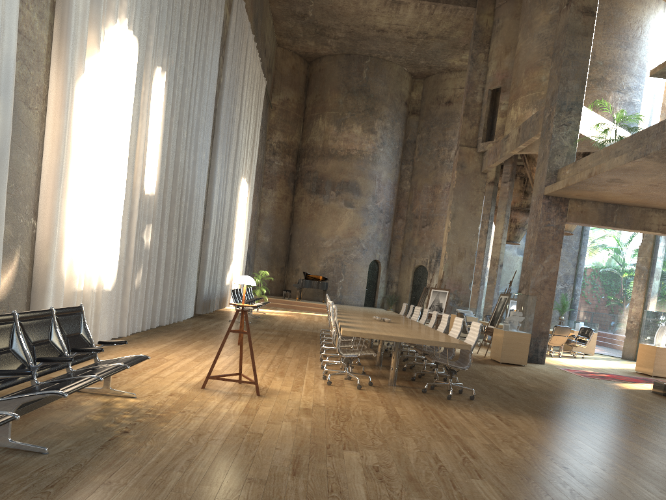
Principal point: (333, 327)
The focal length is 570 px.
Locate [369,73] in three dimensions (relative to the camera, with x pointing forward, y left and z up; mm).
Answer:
(25756, -1656, 11411)

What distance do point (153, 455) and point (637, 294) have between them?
1747 centimetres

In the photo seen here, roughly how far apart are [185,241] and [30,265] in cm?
623

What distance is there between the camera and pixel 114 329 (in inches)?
341

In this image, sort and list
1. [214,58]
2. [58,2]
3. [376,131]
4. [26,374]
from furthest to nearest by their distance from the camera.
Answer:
[376,131], [214,58], [58,2], [26,374]

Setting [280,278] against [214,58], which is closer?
[214,58]

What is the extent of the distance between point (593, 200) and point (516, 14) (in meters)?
9.31

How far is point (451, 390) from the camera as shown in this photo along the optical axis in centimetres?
737

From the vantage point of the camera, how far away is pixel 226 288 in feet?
60.2

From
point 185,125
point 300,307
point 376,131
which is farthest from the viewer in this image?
point 376,131

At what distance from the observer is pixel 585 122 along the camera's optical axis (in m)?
14.2

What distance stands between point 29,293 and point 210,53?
8.48 meters

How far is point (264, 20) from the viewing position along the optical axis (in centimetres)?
2103

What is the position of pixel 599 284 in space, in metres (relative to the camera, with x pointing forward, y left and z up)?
(35.23, -16.45, 2.62)

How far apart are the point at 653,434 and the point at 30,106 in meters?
7.77

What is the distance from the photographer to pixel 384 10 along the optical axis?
21315 millimetres

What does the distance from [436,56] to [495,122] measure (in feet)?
19.9

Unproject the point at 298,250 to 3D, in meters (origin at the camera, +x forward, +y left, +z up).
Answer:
(27.19, 1.62, 3.66)

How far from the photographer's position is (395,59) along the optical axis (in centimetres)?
2573

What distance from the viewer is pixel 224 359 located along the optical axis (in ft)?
28.0

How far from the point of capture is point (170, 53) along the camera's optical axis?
9675 millimetres

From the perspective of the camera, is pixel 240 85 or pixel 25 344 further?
pixel 240 85

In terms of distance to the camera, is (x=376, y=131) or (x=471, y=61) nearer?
(x=471, y=61)
